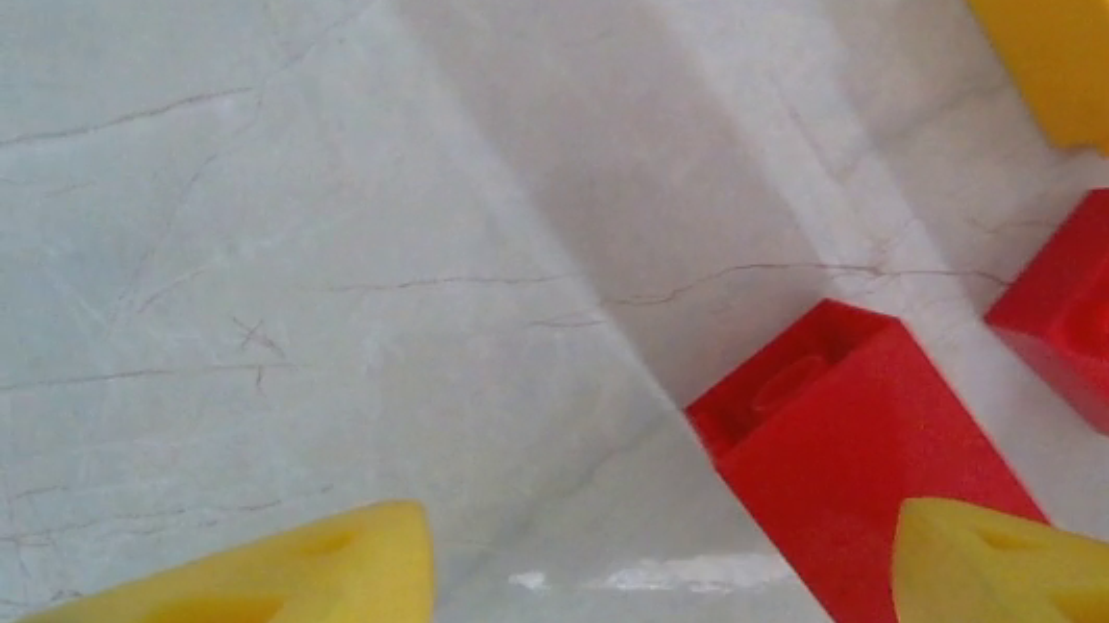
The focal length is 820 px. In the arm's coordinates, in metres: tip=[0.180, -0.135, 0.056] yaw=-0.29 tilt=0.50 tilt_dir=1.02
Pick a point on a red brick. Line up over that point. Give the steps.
Red brick: pixel (855, 451)
Going straight down, the gripper lands at: (625, 453)
Gap right in the image ≈ 0.028 m
Gap up in the image ≈ 0.006 m
Image right, in the arm's axes = (cos(yaw), sin(yaw)) = (cos(-0.29), sin(-0.29)) = (0.958, -0.286)
Image up, in the arm's axes = (-sin(yaw), cos(yaw)) = (0.286, 0.958)
Move = gap right × image right + gap up × image up = 0.028 × (0.958, -0.286) + 0.006 × (0.286, 0.958) = (0.029, -0.002) m
Goal = tip + move = (0.180, -0.135) + (0.029, -0.002) = (0.209, -0.137) m
Length of the move = √(0.029² + (-0.002)²) = 0.029 m
Lined up to begin with (within 0.02 m)? 0.029 ≥ 0.02, so no
